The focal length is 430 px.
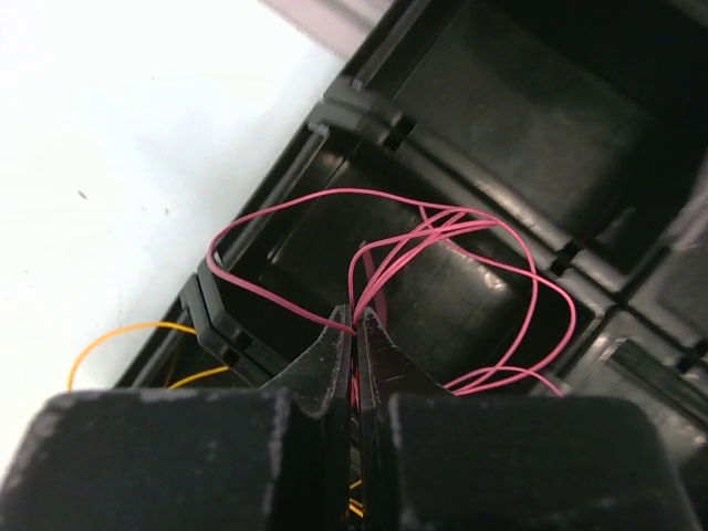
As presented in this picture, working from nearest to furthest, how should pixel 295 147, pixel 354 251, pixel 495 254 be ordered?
pixel 495 254, pixel 295 147, pixel 354 251

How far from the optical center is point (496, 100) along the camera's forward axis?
25.4 centimetres

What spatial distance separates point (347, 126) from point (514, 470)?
0.185 m

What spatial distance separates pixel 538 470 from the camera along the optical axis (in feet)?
0.098

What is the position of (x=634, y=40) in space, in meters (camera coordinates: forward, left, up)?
(0.208, -0.134, 0.111)

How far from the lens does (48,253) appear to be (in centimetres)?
28.9

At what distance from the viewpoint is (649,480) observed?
0.030 meters

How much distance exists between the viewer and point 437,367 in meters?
0.264

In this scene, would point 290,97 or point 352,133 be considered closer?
point 352,133

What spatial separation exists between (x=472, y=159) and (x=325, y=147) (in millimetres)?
82

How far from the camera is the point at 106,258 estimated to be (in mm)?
284

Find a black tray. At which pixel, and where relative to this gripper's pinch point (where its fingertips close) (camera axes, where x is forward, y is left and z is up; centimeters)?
(498, 111), offset (10.4, -8.3, 11.0)

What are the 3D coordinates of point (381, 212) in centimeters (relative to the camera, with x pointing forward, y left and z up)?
(26.2, -1.3, 3.3)

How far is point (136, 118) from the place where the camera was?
28.0 centimetres

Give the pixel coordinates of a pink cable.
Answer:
(343, 190)

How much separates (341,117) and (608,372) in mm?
208

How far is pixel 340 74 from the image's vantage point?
22.9 centimetres

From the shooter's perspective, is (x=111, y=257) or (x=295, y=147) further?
(x=111, y=257)

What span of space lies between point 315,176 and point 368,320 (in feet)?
0.451
